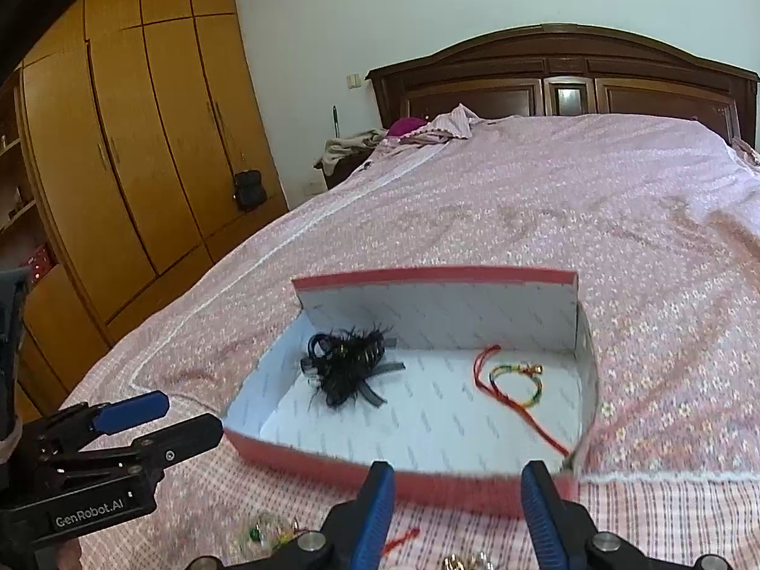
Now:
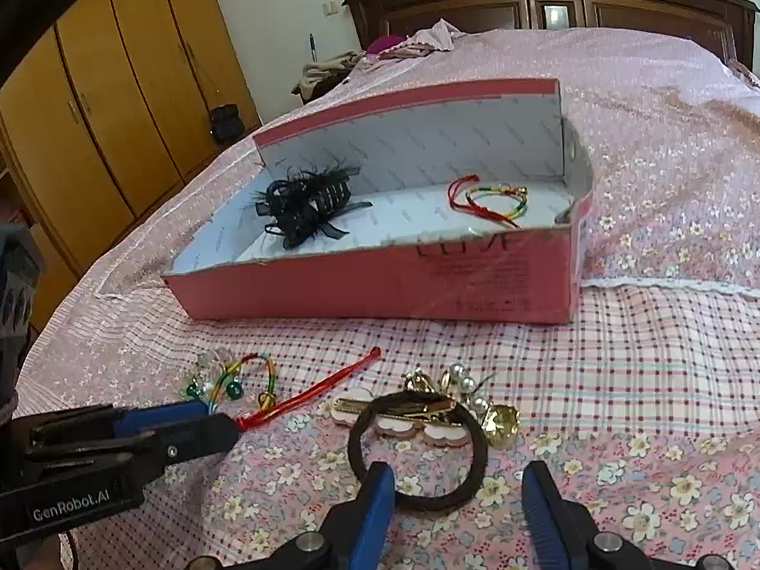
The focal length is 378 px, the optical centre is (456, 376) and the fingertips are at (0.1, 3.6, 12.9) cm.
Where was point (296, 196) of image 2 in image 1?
[339, 361]
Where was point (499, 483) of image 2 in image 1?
out of view
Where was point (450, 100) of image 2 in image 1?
[479, 281]
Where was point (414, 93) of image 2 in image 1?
[445, 270]
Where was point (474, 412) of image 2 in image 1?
out of view
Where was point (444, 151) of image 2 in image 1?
[470, 322]
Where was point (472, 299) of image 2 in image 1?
[495, 505]
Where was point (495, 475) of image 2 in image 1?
out of view
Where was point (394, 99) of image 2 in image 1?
[427, 273]
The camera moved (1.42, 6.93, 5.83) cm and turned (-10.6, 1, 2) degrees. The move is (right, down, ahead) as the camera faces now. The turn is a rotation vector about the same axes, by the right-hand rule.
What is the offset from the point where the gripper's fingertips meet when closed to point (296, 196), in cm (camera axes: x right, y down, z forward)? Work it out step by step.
Match in image 1: (339, 361)
Lens distortion: too large to triangulate
Estimated depth ~ 24.4 cm
Right of the camera ~ -12.1 cm
Down from the camera ~ -13.6 cm
From the fingertips = (right, down, depth) - fingertips = (-12.1, -13.6, 24.4) - (0.1, 3.6, 12.9) = (-12.2, -17.2, 11.5) cm
Would closing now pinch that exact spot? no
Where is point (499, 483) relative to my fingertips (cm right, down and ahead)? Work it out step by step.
Match in image 1: out of view, so can't triangulate
Estimated depth ~ 12.9 cm
Right of the camera ~ 1.5 cm
Down from the camera ~ 3.8 cm
From the fingertips = (right, down, depth) - fingertips = (1.5, 3.8, 12.9) - (0.1, 3.6, 12.9) = (1.4, 0.2, 0.0) cm
Would closing now pinch that exact spot? yes
